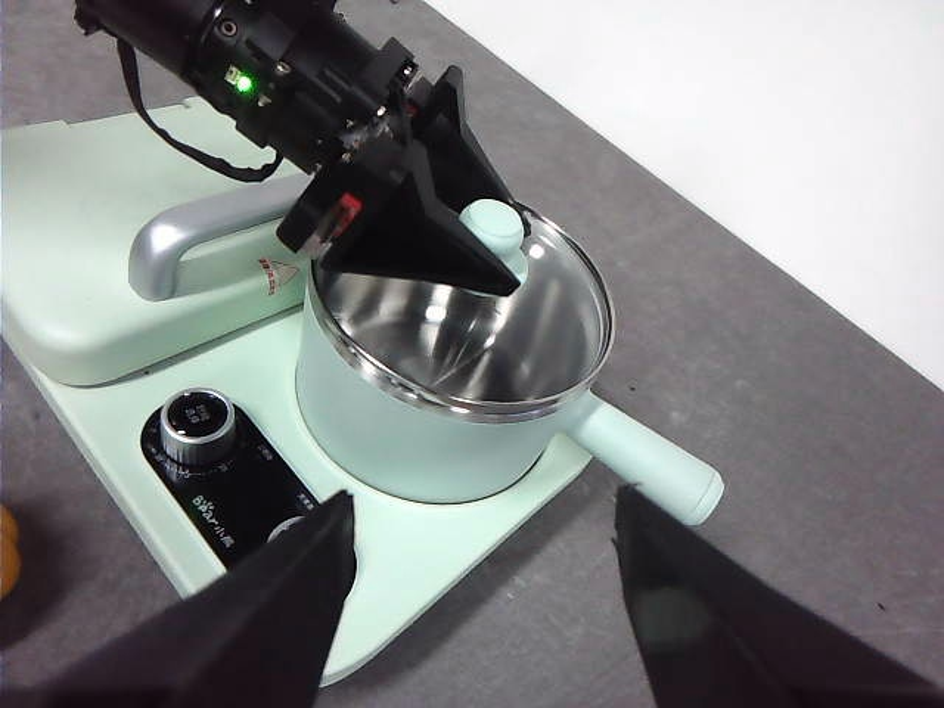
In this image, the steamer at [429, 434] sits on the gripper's left.
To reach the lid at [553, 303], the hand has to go right.
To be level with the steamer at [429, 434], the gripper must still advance 0.163 meters.
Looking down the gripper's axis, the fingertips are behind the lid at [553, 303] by 0.251 meters.
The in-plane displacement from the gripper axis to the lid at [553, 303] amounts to 0.039 meters to the right and 0.036 meters down.
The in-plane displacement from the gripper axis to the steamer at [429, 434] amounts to 0.025 meters to the left and 0.072 meters down.
